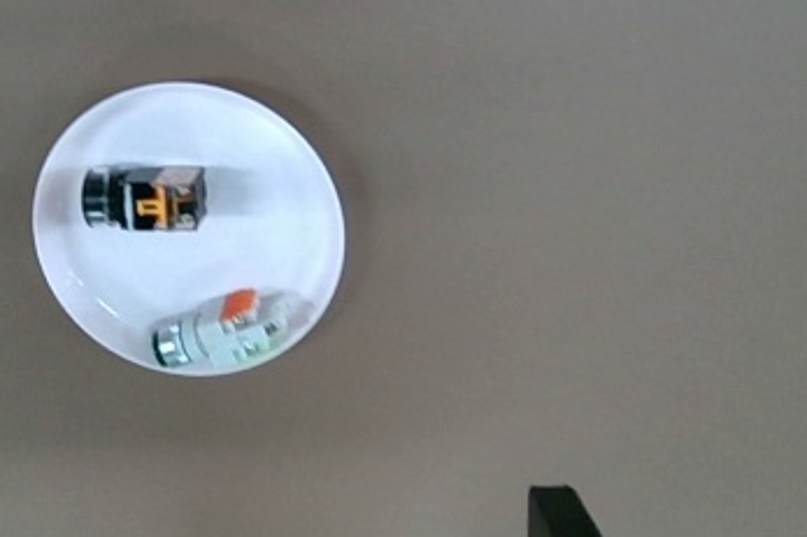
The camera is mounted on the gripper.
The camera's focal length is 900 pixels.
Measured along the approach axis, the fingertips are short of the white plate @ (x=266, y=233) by 14.9in.
